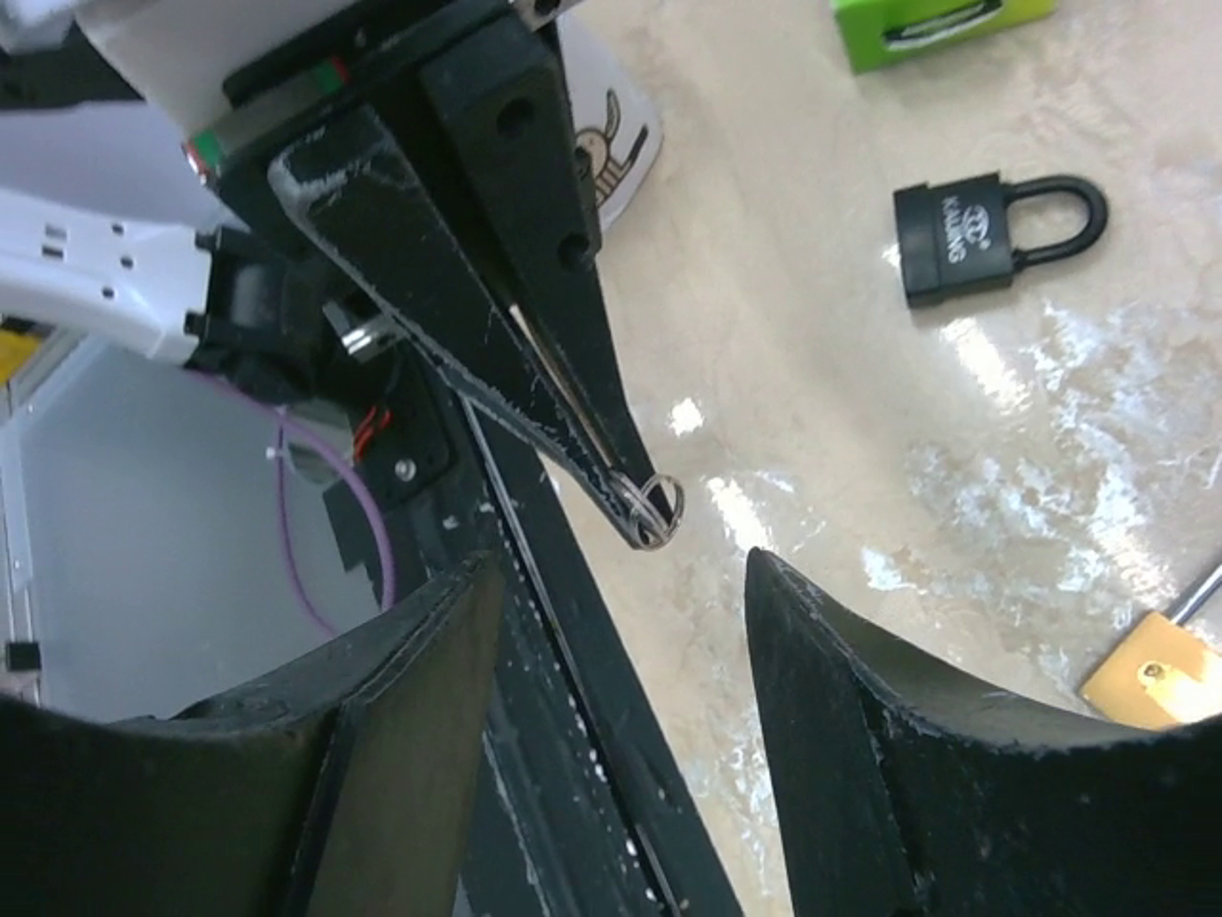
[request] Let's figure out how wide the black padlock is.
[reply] 2.1 inches
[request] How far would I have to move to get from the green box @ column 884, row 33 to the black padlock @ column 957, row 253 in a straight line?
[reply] 5.0 inches
